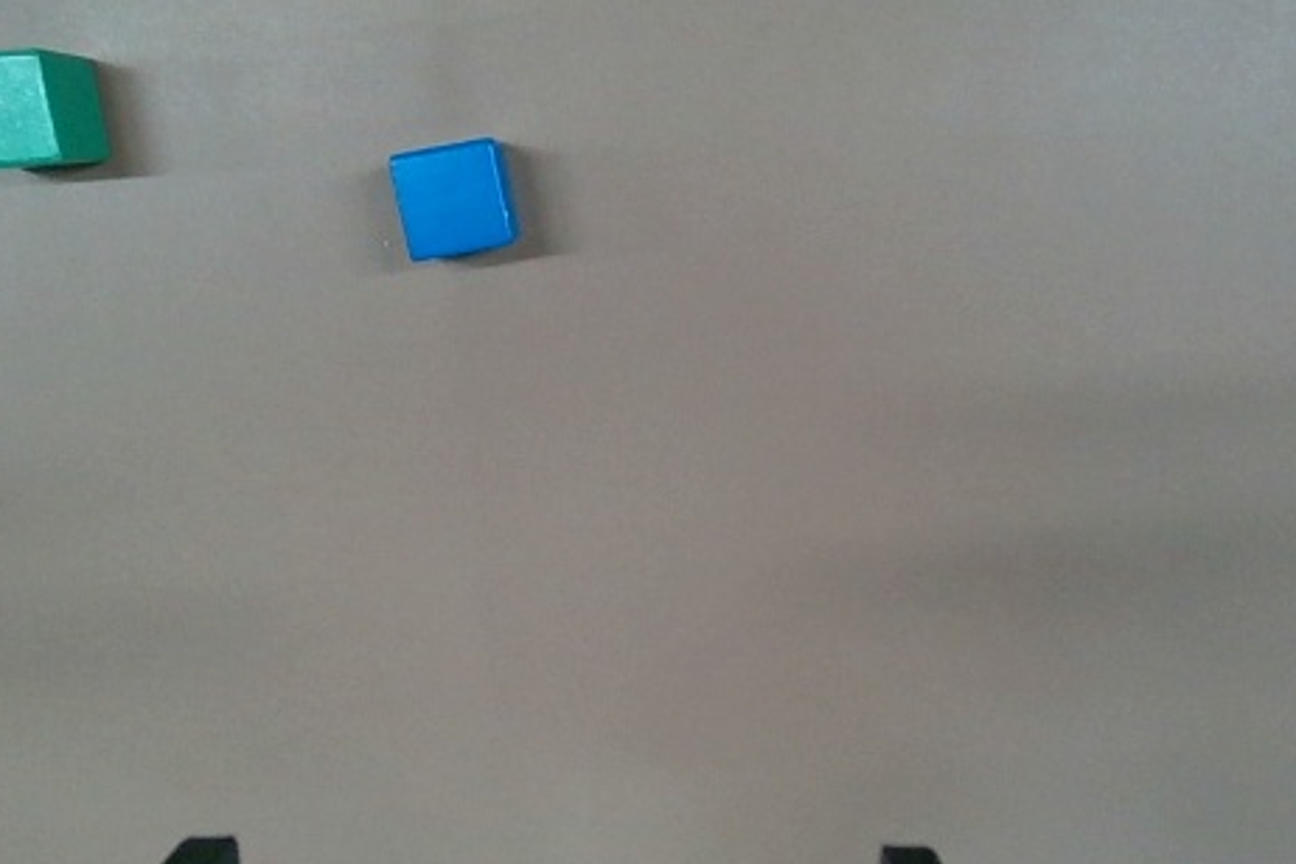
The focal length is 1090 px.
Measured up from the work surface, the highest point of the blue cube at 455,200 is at 4.6cm.
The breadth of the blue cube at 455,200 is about 5.1cm.
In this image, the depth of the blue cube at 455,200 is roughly 50.4cm.
